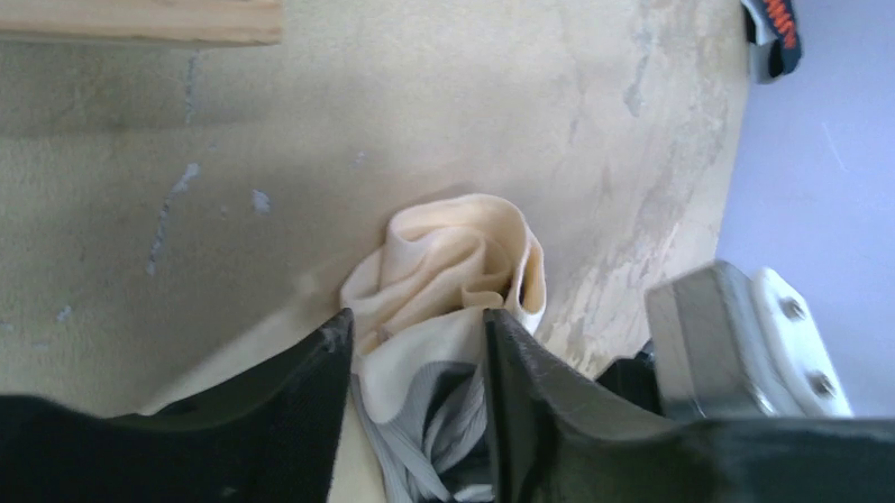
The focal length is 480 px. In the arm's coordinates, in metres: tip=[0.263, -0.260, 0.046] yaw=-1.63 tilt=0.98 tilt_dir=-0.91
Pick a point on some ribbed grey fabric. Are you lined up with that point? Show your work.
Ribbed grey fabric: at (427, 438)
Where the gripper would land if lowered straight down: (350, 289)
Error right in the image: about 0.019 m
Error up in the image: about -0.062 m
Image right, in the arm's axes = (cos(yaw), sin(yaw)) = (cos(-1.63), sin(-1.63)) = (-0.059, -0.998)
Image up, in the arm's axes = (-sin(yaw), cos(yaw)) = (0.998, -0.059)
Move = error right * image right + error up * image up = 0.019 * (-0.059, -0.998) + (-0.062) * (0.998, -0.059) = (-0.063, -0.015) m
New position = tip + move = (0.263, -0.260) + (-0.063, -0.015) = (0.200, -0.275) m
Distance to move = sqrt((-0.063)^2 + (-0.015)^2) = 0.065 m
Lined up (within 0.02 m)? 0.065 >= 0.02, so no
